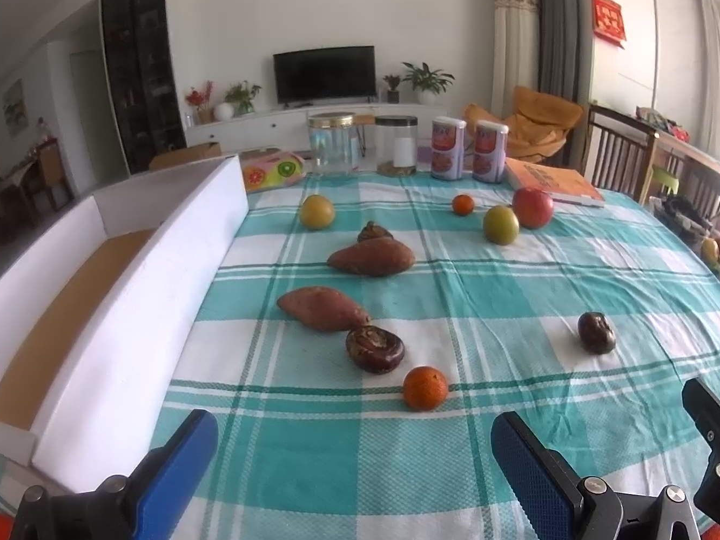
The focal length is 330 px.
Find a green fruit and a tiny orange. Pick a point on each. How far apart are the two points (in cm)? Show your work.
Green fruit: pixel (502, 222), depth ≈ 38.4 cm
Tiny orange: pixel (424, 388), depth ≈ 22.1 cm
Gap in the image plane ≈ 22.1 cm
Depth gap = 38.4 - 22.1 = 16.3 cm
Total distance = sqrt(gap in the image plane^2 + depth gap^2) = sqrt(22.1^2 + 16.3^2) = 27.5 cm
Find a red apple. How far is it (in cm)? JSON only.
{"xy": [532, 205], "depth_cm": 41.2}
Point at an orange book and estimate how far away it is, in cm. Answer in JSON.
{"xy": [565, 185], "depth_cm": 53.3}
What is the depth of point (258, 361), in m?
0.278
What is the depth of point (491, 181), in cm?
57.8
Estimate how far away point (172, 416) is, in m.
0.235
